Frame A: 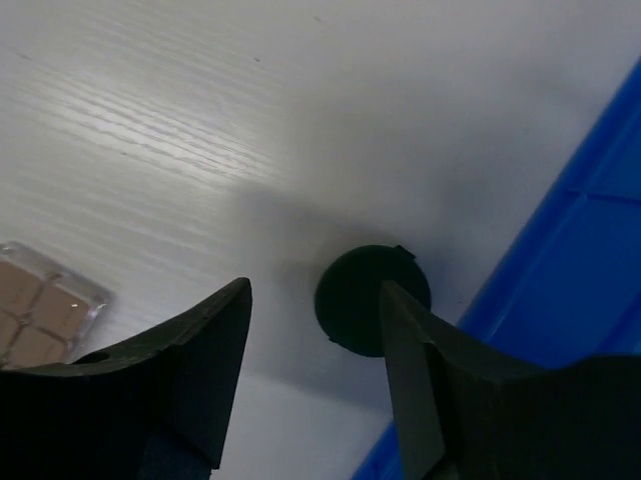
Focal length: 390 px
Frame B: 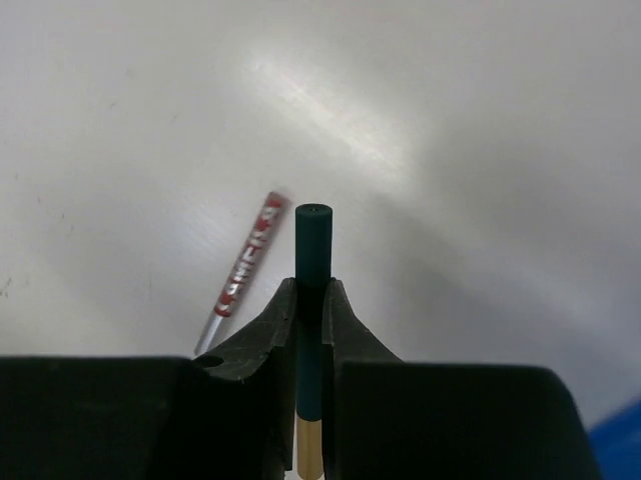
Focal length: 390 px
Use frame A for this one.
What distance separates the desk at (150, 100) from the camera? Estimated at 15.9 cm.
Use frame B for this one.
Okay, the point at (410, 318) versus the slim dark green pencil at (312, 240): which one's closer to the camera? It's the slim dark green pencil at (312, 240).
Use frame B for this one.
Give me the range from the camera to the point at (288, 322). Depth: 10.0 cm.
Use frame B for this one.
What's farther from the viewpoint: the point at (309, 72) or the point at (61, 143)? Farther: the point at (61, 143)
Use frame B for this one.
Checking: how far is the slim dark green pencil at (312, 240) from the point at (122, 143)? About 21.3 cm apart.
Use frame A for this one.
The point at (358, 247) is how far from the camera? Somewhere near 17.8 cm.
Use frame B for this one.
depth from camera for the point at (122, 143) Estimated at 27.8 cm.
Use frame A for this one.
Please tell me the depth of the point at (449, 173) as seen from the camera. Approximately 17.4 cm.
